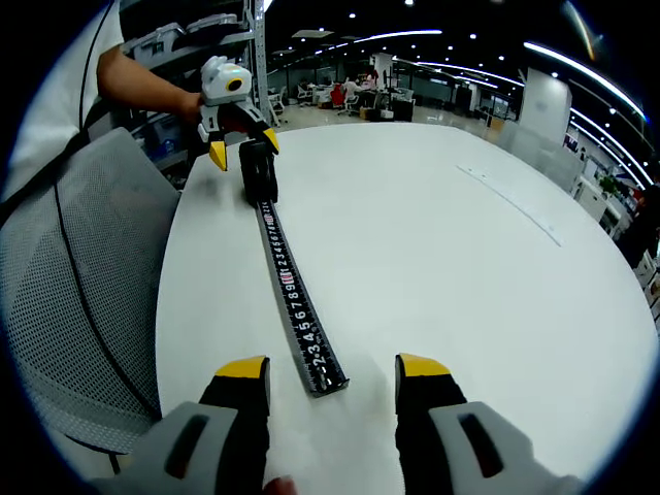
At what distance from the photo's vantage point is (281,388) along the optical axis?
0.132 metres

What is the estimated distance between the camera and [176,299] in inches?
7.05

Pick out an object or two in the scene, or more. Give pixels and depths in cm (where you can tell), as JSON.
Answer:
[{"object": "blade", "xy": [291, 293], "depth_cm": 17.5}, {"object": "hook", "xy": [327, 385], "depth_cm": 11.9}, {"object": "grey mesh chair", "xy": [73, 278]}]

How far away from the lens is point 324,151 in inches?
17.57

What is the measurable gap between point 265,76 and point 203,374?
1.156 metres

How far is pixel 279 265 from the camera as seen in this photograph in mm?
197

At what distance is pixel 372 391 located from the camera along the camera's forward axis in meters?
0.130

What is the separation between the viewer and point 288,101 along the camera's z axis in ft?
15.736

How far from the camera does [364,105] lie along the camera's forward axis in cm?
405.7

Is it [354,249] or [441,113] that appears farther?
[441,113]

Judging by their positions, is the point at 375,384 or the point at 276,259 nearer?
the point at 375,384

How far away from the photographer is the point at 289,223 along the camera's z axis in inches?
10.23

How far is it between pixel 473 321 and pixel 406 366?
120mm

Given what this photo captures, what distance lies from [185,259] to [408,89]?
639.6 centimetres

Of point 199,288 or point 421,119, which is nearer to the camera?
point 199,288

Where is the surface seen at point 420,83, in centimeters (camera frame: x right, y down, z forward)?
(235.4, -471.2, 423.3)

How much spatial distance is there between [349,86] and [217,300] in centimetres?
543.1

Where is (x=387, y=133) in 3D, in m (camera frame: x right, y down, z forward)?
(0.162, -0.372, 0.579)
